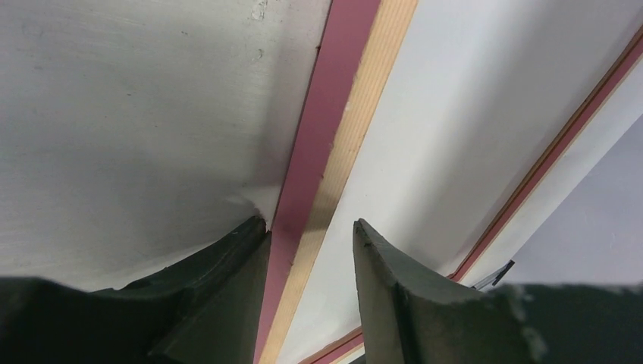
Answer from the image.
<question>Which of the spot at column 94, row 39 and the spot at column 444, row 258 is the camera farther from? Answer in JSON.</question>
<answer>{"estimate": "spot at column 444, row 258"}</answer>
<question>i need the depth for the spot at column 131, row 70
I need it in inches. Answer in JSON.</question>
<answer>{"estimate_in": 3.2}</answer>
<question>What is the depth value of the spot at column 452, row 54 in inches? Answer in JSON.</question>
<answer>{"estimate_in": 6.2}</answer>
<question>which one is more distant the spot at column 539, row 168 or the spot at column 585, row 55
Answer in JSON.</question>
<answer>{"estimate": "spot at column 539, row 168"}</answer>
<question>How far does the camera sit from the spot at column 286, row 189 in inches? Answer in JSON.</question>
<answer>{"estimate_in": 5.5}</answer>
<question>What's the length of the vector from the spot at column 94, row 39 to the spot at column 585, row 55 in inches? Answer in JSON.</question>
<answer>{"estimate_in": 12.9}</answer>
